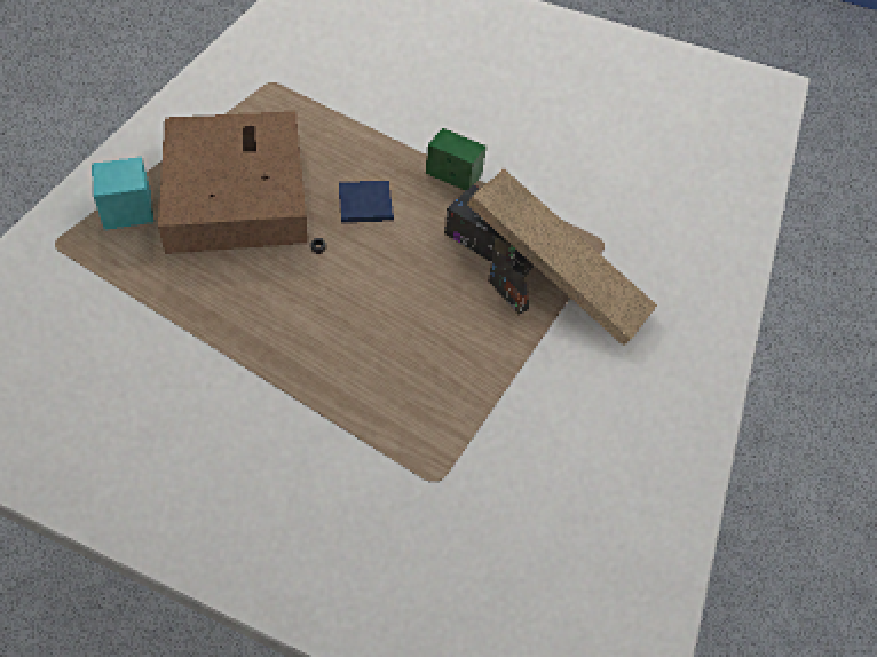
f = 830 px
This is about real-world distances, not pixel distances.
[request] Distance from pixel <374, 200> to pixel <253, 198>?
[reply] about 14.5 cm
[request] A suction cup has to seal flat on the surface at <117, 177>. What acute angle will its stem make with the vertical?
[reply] about 0°
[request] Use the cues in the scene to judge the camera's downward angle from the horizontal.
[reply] about 53°
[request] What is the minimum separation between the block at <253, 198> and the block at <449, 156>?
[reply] about 15.3 cm
